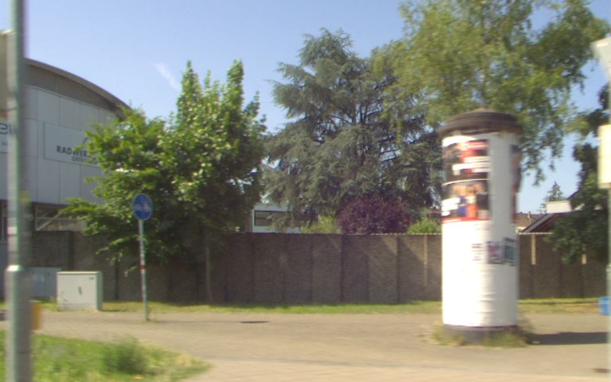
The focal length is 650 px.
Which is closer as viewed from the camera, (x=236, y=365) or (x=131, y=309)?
(x=236, y=365)

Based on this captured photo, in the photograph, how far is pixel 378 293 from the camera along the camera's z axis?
22593mm

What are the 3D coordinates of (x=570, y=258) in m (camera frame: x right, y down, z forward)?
(7.88, 1.91, 18.49)

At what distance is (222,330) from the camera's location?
13.9 m

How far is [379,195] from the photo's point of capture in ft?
156

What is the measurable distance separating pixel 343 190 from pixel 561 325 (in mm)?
29359

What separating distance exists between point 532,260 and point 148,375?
17.9m

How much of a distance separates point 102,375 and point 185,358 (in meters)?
2.01

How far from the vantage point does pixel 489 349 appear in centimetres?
1107

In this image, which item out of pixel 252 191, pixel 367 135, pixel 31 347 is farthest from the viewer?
pixel 367 135

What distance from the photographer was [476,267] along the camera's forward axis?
11721mm

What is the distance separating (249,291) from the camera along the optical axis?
23144mm

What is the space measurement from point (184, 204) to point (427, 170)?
29296 millimetres

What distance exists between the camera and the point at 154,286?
2363 centimetres

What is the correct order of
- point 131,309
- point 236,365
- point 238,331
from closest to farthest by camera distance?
point 236,365 → point 238,331 → point 131,309

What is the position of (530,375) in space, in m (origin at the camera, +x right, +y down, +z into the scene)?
(3.15, 2.48, 8.66)

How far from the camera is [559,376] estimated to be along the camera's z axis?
8416mm

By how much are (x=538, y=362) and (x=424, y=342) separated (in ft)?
8.25

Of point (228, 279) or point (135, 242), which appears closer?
point (135, 242)

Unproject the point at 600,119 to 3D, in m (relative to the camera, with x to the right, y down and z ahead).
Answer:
(9.37, -2.22, 19.94)

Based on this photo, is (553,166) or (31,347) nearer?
(31,347)

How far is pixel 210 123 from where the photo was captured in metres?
20.7

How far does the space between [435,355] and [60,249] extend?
18.1 metres
